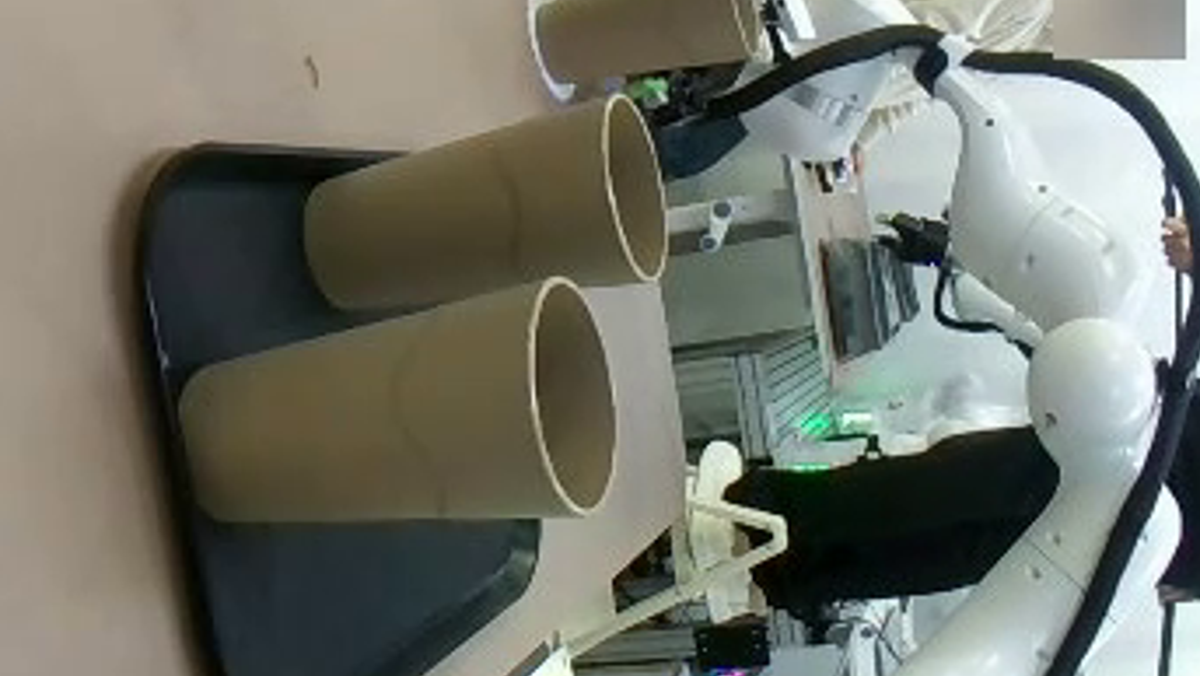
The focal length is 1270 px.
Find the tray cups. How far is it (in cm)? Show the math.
Pixel: (477, 218)
Edge pixels: (305, 235), (662, 184)
Span in the image = sqrt((662 - 305)**2 + (235 - 184)**2) = 361 px
True span ~ 16.5 cm
Depth = focal length * true span / span in the image = 1270 * 16.5 / 361 = 58.0 cm
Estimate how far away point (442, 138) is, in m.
0.752
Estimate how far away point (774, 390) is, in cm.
238.7
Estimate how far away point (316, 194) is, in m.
0.572
